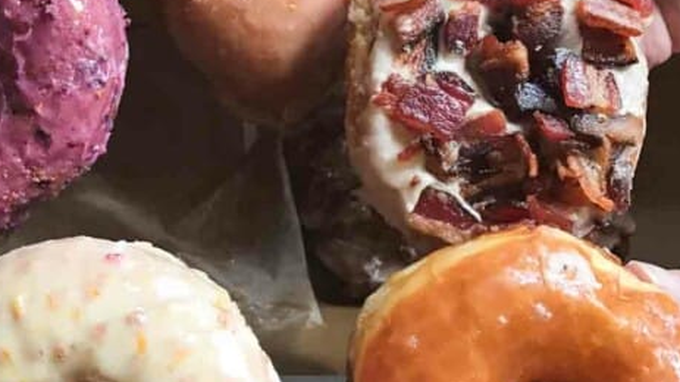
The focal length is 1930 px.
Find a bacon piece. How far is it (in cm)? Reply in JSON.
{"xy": [428, 103], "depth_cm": 45.9}
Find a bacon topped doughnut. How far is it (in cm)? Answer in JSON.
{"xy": [497, 83], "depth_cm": 46.3}
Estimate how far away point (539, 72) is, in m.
0.462
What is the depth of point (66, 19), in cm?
45.0
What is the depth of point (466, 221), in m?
0.465
